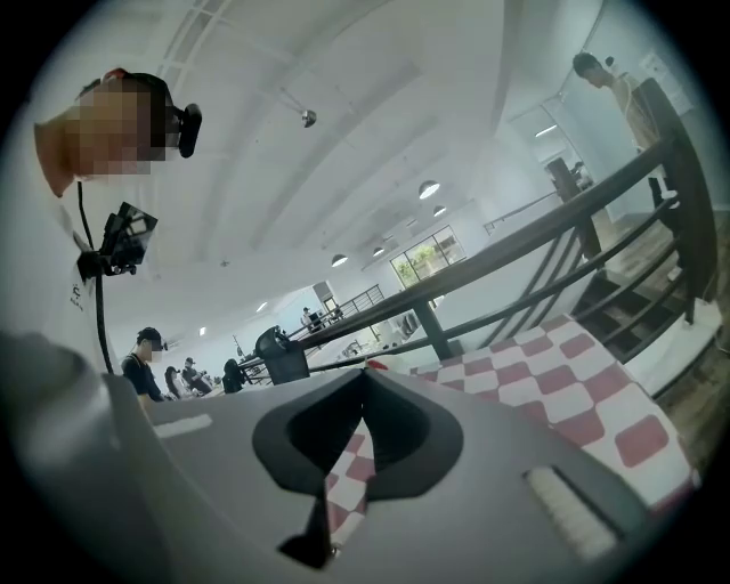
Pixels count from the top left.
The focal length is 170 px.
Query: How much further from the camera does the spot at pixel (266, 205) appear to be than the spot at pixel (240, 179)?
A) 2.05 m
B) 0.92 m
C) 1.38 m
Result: B) 0.92 m
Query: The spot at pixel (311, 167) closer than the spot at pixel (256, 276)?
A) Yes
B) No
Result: A) Yes
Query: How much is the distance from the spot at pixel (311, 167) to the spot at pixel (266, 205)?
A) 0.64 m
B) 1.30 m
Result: B) 1.30 m
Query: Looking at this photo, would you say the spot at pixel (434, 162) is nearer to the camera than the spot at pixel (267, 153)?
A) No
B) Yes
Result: A) No
